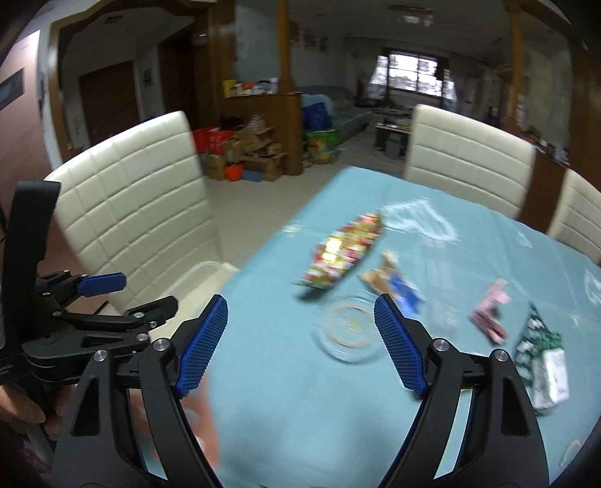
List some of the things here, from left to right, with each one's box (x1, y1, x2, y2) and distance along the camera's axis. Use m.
1. white chair: [46, 112, 237, 338], 0.433 m
2. cardboard box: [205, 154, 226, 171], 2.276 m
3. cardboard box: [206, 168, 226, 181], 2.313 m
4. cardboard box: [222, 138, 244, 163], 2.136 m
5. orange bucket: [225, 164, 244, 182], 2.259 m
6. cardboard box: [236, 127, 272, 153], 2.075 m
7. cardboard box: [243, 153, 287, 182], 2.168 m
8. clear plastic bottle: [247, 115, 261, 134], 2.026 m
9. cardboard box: [267, 143, 282, 155], 2.148 m
10. gray sofa: [297, 86, 372, 142], 3.236 m
11. green bag: [305, 129, 340, 151], 2.431 m
12. clear glass plate: [313, 293, 383, 363], 0.237 m
13. white chair: [404, 105, 536, 218], 0.495 m

